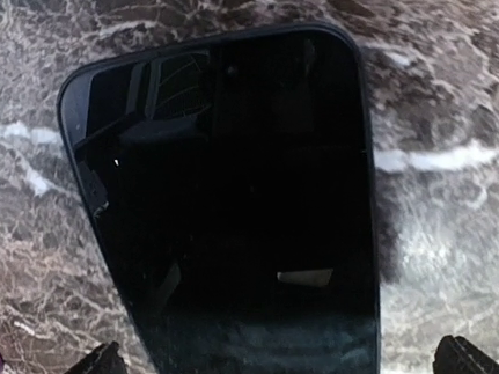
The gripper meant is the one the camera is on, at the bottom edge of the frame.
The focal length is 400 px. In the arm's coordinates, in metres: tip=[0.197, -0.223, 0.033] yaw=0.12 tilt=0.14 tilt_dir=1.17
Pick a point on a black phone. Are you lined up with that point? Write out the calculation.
Black phone: pixel (239, 226)
Spot straight below the gripper: (279, 332)
Offset right in the picture ≈ -0.010 m
Offset up in the picture ≈ 0.035 m
Picture right, in the arm's axes = (cos(yaw), sin(yaw)) = (cos(0.12), sin(0.12)) = (0.993, 0.120)
Picture up, in the arm's axes = (-sin(yaw), cos(yaw)) = (-0.120, 0.993)
Move = offset right × picture right + offset up × picture up = -0.010 × (0.993, 0.120) + 0.035 × (-0.120, 0.993) = (-0.014, 0.034) m
Goal = tip + move = (0.197, -0.223) + (-0.014, 0.034) = (0.183, -0.189) m
Length of the move = √((-0.014)² + 0.034²) = 0.037 m
Lined up (within 0.02 m)? 0.037 ≥ 0.02, so no
